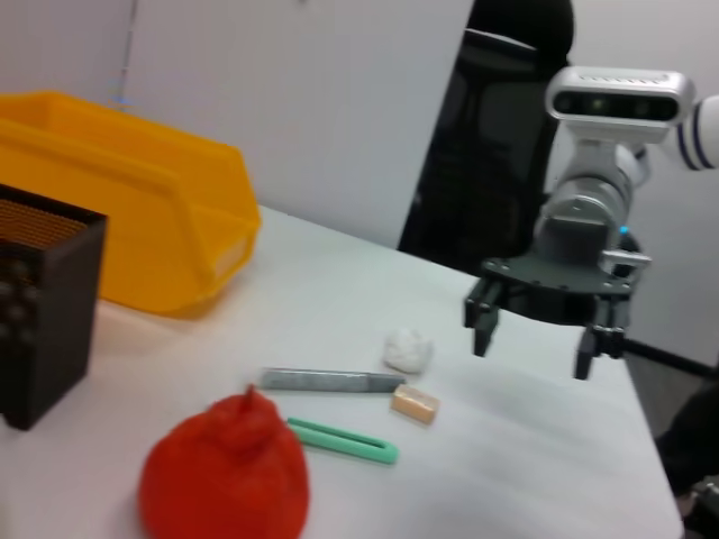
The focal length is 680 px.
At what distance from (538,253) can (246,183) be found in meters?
0.28

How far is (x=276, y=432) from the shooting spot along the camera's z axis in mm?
342

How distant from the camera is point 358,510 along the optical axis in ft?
1.28

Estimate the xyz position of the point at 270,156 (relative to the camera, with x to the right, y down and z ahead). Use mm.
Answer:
(-105, -149, 879)

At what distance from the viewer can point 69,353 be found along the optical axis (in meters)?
0.40

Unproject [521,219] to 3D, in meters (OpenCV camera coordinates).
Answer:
(0.471, -0.146, 1.899)

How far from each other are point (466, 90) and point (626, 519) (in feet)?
5.01

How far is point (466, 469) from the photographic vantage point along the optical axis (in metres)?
0.46

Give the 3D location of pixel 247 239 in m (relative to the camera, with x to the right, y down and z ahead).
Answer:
(-0.092, -0.029, 0.602)

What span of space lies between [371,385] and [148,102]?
0.55 meters

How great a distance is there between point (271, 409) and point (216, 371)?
0.15 metres

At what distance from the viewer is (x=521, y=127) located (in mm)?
1841

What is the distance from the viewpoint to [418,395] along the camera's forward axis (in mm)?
503

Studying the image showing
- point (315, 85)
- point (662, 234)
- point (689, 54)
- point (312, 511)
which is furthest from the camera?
point (662, 234)

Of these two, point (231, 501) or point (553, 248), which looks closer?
point (231, 501)

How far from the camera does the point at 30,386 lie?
14.46 inches

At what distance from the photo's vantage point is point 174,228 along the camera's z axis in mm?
497

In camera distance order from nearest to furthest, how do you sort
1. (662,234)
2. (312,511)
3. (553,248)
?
(312,511), (553,248), (662,234)

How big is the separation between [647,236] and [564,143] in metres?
0.50

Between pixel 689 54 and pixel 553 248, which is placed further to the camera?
pixel 689 54

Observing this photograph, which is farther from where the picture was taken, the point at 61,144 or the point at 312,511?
the point at 61,144

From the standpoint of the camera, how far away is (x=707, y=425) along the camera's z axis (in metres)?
1.62

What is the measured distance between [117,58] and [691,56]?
78.75 inches
